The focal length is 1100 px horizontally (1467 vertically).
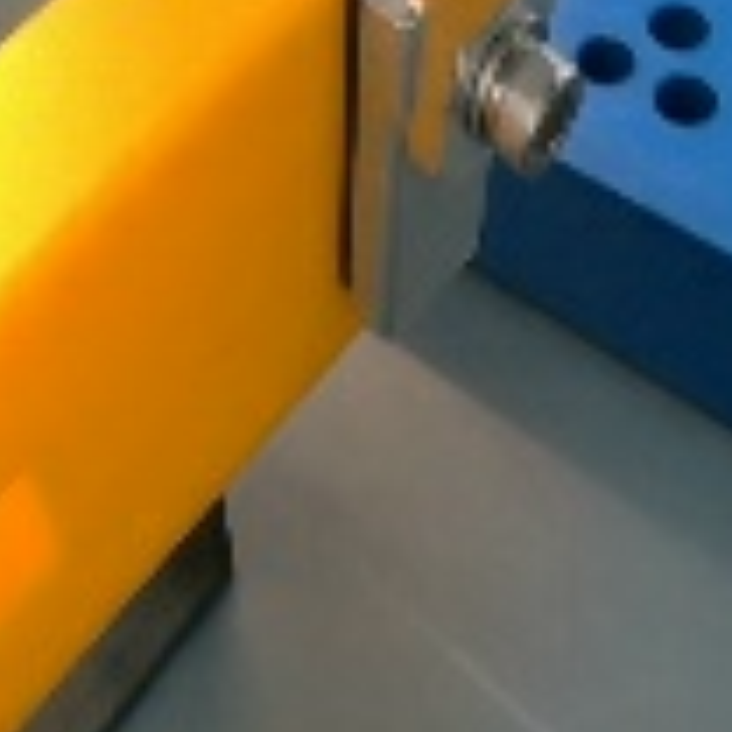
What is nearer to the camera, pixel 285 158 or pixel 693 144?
pixel 285 158

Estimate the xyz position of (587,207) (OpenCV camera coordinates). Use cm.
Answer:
(6.4, -3.5, 32.9)

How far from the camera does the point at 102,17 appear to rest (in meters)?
0.123

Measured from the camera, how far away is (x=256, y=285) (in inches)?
5.53

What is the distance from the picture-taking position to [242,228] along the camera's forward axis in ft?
0.436

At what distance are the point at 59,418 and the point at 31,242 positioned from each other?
1.7 centimetres

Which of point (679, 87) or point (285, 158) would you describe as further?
point (679, 87)

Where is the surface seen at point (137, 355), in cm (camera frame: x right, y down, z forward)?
(-2.7, -0.1, 12.7)

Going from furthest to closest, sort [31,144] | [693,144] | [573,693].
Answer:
[693,144], [573,693], [31,144]

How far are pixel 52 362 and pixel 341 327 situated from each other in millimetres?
55

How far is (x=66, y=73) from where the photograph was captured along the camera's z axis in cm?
11.9

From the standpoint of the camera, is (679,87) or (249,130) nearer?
(249,130)

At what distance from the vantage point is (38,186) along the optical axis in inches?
4.42

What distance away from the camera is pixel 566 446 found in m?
0.337

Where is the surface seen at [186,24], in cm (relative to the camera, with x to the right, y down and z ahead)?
(-2.0, -2.9, 12.3)

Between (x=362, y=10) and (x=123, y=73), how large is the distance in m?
0.029

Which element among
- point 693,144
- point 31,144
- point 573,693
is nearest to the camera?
point 31,144

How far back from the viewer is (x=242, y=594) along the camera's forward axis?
31.5 cm

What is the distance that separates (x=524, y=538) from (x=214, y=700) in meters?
0.095

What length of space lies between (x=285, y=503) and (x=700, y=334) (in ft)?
0.416

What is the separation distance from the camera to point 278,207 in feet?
0.449

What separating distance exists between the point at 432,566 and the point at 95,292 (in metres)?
0.213

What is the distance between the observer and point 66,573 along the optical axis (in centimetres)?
13.5
